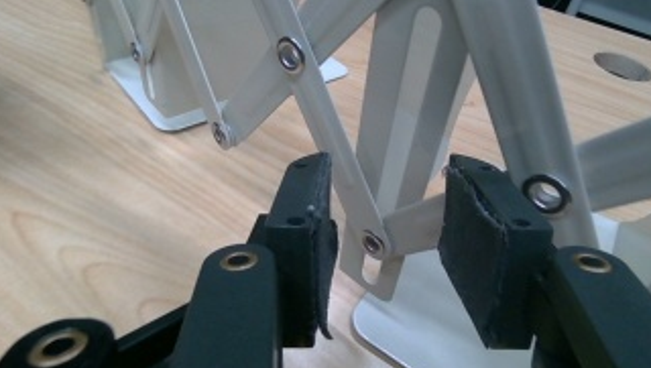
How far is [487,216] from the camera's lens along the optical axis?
0.258 ft

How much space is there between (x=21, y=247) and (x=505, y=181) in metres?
0.19

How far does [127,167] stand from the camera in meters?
0.22

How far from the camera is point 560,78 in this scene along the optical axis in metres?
0.33

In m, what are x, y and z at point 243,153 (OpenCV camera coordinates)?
(-0.043, -0.016, 0.238)

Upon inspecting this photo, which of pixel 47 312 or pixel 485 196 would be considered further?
pixel 47 312

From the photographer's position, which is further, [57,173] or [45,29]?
[45,29]

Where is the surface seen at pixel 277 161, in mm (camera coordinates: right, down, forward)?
(-25, -12, 236)

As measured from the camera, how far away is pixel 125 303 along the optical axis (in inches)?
6.76

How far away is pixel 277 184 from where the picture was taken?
0.22m

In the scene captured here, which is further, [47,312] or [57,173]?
[57,173]

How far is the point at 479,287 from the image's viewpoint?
82 millimetres

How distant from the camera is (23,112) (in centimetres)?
24.7

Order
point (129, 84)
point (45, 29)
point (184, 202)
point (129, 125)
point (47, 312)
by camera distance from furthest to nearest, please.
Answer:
1. point (45, 29)
2. point (129, 84)
3. point (129, 125)
4. point (184, 202)
5. point (47, 312)

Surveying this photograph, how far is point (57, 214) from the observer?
199 millimetres

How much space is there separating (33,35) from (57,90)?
7.4 centimetres

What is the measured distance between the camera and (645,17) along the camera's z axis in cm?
147.9

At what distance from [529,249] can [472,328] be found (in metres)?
0.12

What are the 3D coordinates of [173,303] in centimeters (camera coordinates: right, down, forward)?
(-5.7, 4.6, 17.3)

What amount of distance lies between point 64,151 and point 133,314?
0.347ft

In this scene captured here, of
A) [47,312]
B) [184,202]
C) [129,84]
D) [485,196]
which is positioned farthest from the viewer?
[129,84]

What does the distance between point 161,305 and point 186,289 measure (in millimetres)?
10

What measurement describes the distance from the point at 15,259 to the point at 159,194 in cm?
6.0
